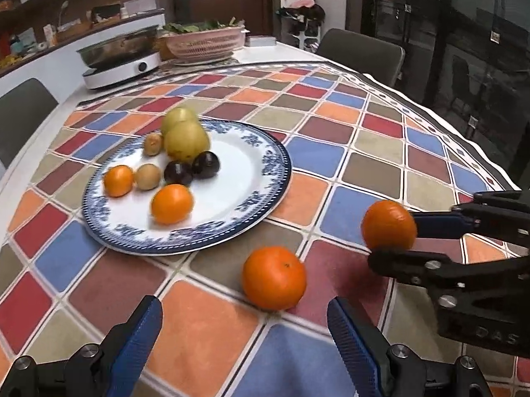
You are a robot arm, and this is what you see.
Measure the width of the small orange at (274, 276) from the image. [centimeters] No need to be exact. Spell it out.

Four centimetres.

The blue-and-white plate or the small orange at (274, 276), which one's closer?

The small orange.

